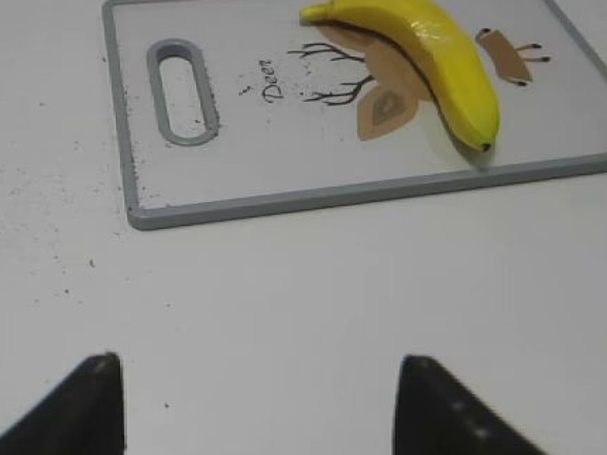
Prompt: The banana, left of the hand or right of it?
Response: Right.

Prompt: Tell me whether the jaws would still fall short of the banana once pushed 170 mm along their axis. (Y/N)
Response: Y.

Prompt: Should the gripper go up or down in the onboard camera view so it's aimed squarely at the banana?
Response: Up.

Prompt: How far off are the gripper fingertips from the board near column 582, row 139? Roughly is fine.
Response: 414 mm.

